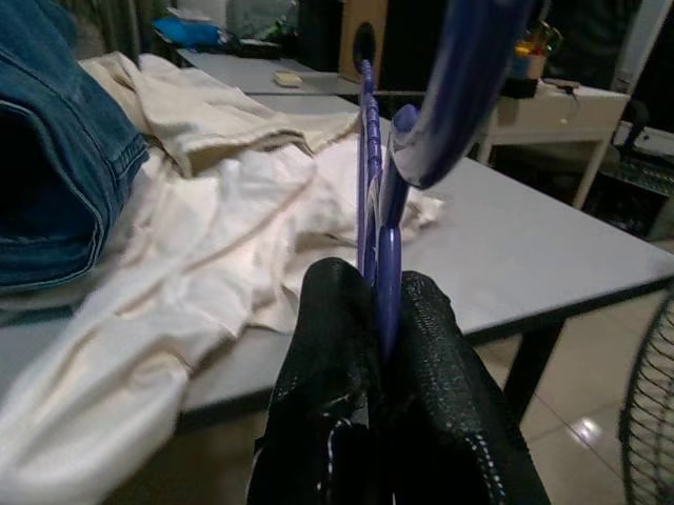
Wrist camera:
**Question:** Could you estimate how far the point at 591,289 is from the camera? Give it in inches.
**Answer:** 12.0 inches

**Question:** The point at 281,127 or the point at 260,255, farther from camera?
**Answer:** the point at 281,127

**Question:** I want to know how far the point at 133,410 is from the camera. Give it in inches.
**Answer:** 6.3 inches

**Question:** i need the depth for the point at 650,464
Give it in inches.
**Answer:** 12.1 inches

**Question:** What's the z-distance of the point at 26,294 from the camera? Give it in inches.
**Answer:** 8.4 inches

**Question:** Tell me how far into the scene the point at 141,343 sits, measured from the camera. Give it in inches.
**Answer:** 6.7 inches

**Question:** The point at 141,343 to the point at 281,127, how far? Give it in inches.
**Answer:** 9.1 inches

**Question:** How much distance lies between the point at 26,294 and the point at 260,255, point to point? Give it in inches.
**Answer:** 4.8 inches

